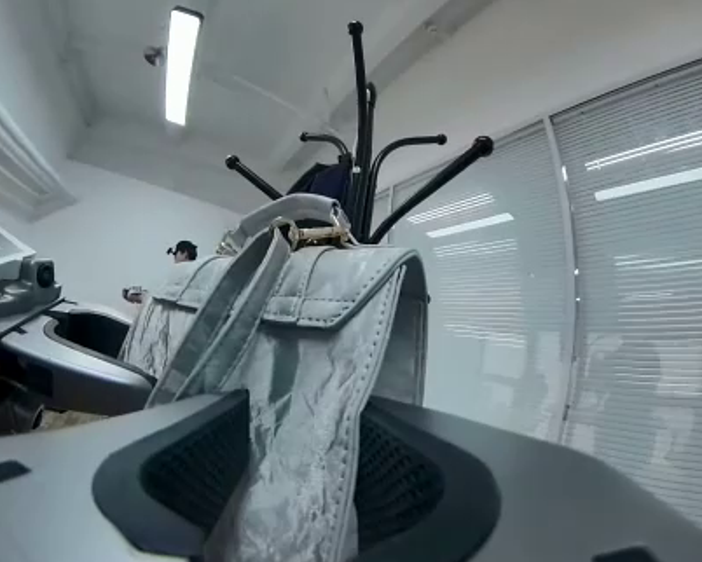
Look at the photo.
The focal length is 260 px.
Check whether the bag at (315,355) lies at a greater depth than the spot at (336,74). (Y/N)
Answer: N
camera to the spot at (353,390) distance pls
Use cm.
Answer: Its depth is about 8.9 cm.
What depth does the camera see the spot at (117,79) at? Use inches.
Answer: Somewhere near 64.0 in.
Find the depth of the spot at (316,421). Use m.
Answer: 0.088 m.
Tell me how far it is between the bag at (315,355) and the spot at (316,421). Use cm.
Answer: Estimated: 2.4 cm.
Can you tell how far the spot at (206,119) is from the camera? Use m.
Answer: Looks like 2.484 m.
